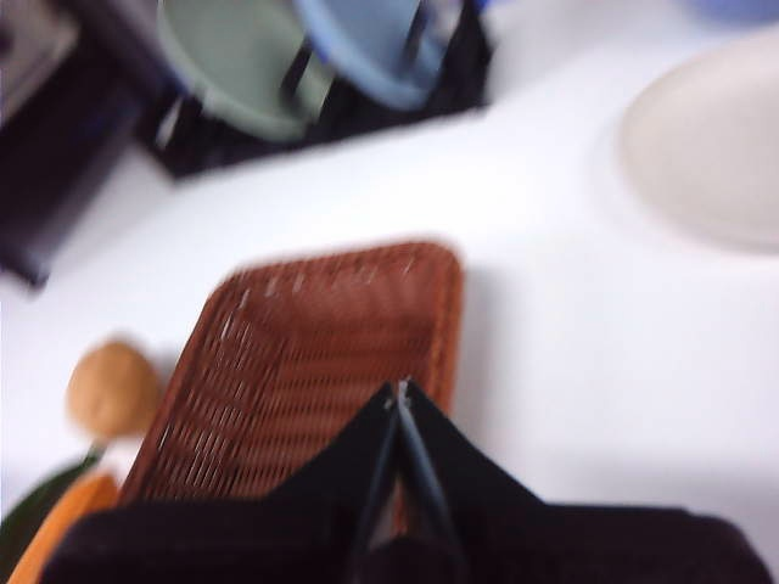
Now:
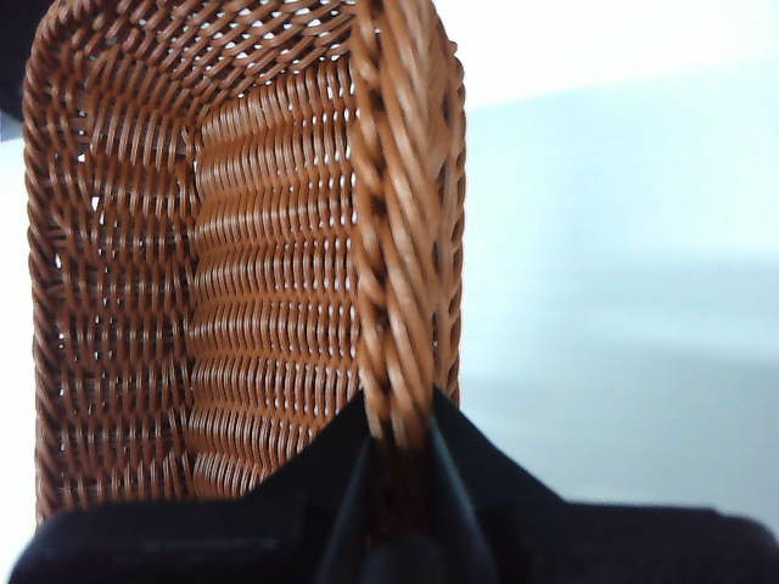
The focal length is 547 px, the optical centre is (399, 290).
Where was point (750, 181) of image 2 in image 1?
[558, 262]
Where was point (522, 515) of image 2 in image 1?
on the gripper
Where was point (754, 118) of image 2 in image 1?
[558, 225]
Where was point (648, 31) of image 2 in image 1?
[491, 179]
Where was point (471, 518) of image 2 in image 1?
on the gripper
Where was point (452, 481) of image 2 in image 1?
on the gripper
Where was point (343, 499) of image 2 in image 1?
on the gripper
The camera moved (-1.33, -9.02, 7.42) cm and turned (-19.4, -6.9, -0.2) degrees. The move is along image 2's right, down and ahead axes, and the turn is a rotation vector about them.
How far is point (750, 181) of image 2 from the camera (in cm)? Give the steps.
Match in image 1: (558, 262)
Lens distortion: small
Without the rotation = (558, 262) rotated by (19.4, 6.9, 0.2) degrees = (650, 60)
Shift in y = 60 - 181 = -121 px
Pixels from centre = 60 - 290 = -230 px
Depth = (focal length * move down - pixels from centre * move ahead) / shift = (547 * (-9.02) - (-230) * 7.42) / (-121) = (-4933.94 - (-1706.6)) / (-121) = -3227.34 / (-121) = 26.7 cm
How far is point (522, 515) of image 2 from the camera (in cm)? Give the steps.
Match in image 1: it moves with the camera, so can't triangulate
Depth by eye ≈ 6.2 cm
